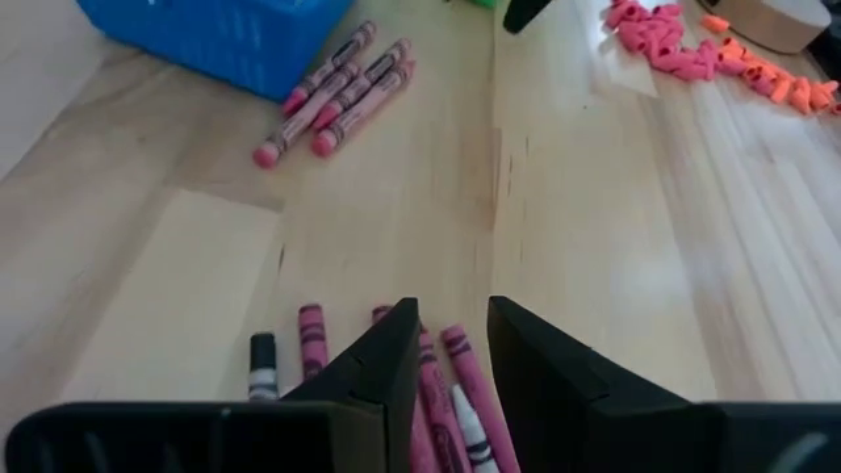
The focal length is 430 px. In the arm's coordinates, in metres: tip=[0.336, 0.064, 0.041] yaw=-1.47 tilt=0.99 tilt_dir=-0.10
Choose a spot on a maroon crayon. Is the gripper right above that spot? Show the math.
Maroon crayon: pixel (310, 314)
Where the gripper would land: (403, 373)
Gap right in the image ≈ -0.036 m
Gap up in the image ≈ 0.015 m
Image right, in the arm's axes = (cos(yaw), sin(yaw)) = (cos(-1.47), sin(-1.47)) = (0.101, -0.995)
Image up, in the arm's axes = (-sin(yaw), cos(yaw)) = (0.995, 0.101)
Move = gap right × image right + gap up × image up = -0.036 × (0.101, -0.995) + 0.015 × (0.995, 0.101) = (0.011, 0.037) m
Goal = tip + move = (0.336, 0.064) + (0.011, 0.037) = (0.347, 0.101) m
Length of the move = √(0.011² + 0.037²) = 0.039 m
Lined up (within 0.02 m)? 0.039 ≥ 0.02, so no
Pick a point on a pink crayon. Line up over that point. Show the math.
Pink crayon: pixel (331, 137)
Where the gripper would land: (403, 373)
Gap right in the image ≈ -0.038 m
Gap up in the image ≈ 0.099 m
Image right, in the arm's axes = (cos(yaw), sin(yaw)) = (cos(-1.47), sin(-1.47)) = (0.101, -0.995)
Image up, in the arm's axes = (-sin(yaw), cos(yaw)) = (0.995, 0.101)
Move = gap right × image right + gap up × image up = -0.038 × (0.101, -0.995) + 0.099 × (0.995, 0.101) = (0.095, 0.048) m
Goal = tip + move = (0.336, 0.064) + (0.095, 0.048) = (0.431, 0.112) m
Length of the move = √(0.095² + 0.048²) = 0.106 m
Lined up before moving (within 0.02 m)? 0.106 ≥ 0.02, so no
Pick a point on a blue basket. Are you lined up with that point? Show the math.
Blue basket: pixel (250, 41)
Where the gripper would land: (403, 373)
Gap right in the image ≈ -0.078 m
Gap up in the image ≈ 0.117 m
Image right, in the arm's axes = (cos(yaw), sin(yaw)) = (cos(-1.47), sin(-1.47)) = (0.101, -0.995)
Image up, in the arm's axes = (-sin(yaw), cos(yaw)) = (0.995, 0.101)
Move = gap right × image right + gap up × image up = -0.078 × (0.101, -0.995) + 0.117 × (0.995, 0.101) = (0.109, 0.089) m
Goal = tip + move = (0.336, 0.064) + (0.109, 0.089) = (0.445, 0.153) m
Length of the move = √(0.109² + 0.089²) = 0.141 m
Lined up (within 0.02 m)? 0.141 ≥ 0.02, so no
